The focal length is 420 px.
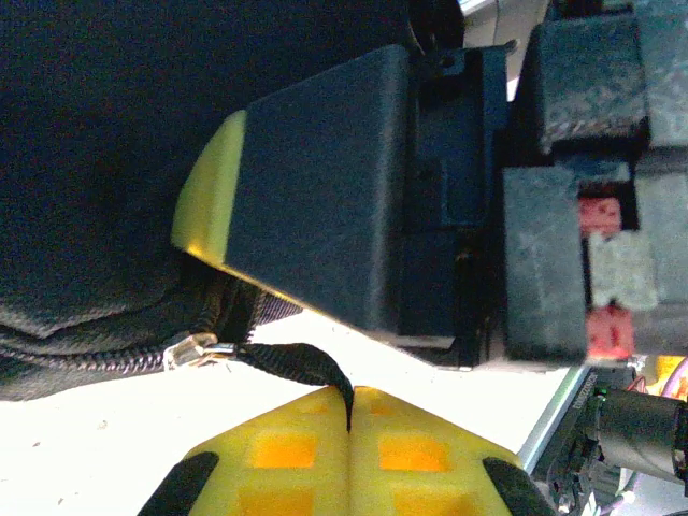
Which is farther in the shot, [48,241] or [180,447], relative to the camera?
[180,447]

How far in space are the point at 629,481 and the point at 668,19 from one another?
0.482m

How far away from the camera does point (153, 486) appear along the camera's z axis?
0.476 ft

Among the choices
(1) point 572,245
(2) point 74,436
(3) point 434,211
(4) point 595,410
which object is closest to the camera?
(1) point 572,245

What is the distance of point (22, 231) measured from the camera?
85 millimetres

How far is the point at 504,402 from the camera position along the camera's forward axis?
0.288 m

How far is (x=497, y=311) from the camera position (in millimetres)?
55

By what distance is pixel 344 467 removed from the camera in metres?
0.061

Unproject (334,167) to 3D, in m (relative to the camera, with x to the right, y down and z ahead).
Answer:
(-0.002, -0.017, 0.078)

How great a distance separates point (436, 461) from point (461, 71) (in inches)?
2.90

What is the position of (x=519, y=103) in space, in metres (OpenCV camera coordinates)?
(0.027, -0.023, 0.063)

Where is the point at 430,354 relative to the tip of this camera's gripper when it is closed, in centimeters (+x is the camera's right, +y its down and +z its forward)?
(1.9, -1.2, 0.2)

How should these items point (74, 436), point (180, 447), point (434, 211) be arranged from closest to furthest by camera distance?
point (434, 211)
point (74, 436)
point (180, 447)

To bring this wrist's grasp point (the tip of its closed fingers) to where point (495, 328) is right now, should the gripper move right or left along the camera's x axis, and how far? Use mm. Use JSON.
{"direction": "right", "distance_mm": 19}

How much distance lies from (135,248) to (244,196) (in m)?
0.035

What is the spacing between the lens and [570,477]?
0.333m

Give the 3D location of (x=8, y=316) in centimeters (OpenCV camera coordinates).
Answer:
(-6.6, 1.2, 8.1)

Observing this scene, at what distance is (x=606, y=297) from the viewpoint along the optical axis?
49 mm

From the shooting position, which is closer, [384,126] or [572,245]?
[572,245]

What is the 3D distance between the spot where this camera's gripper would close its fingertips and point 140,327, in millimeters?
54

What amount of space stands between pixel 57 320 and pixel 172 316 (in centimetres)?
2.6

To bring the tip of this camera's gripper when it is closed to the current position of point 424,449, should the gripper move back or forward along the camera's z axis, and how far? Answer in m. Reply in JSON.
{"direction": "back", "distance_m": 0.023}

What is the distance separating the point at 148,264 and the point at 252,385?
86 mm

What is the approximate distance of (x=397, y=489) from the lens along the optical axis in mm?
57

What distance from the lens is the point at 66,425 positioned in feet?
0.426
